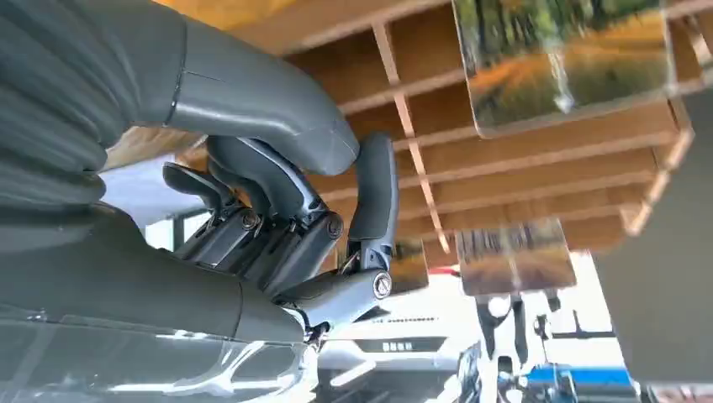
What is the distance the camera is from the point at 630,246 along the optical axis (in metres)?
0.286

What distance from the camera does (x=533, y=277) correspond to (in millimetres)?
193

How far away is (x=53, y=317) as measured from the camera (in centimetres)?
13.5
